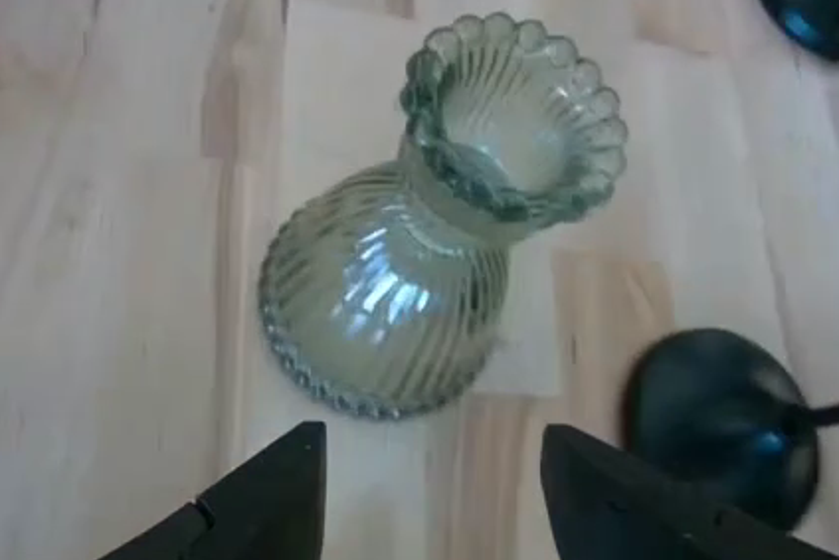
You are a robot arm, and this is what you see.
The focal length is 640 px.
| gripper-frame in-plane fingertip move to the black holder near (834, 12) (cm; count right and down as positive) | (17.2, -9.1) |
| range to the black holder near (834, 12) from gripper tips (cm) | 27.2 |
